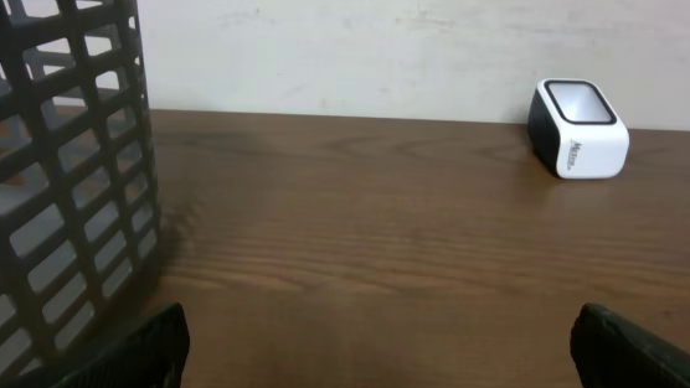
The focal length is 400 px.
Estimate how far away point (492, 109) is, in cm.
60.0
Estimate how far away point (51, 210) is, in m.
0.203
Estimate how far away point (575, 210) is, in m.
0.435
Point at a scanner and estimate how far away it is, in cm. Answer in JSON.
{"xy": [586, 154], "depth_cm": 45.8}
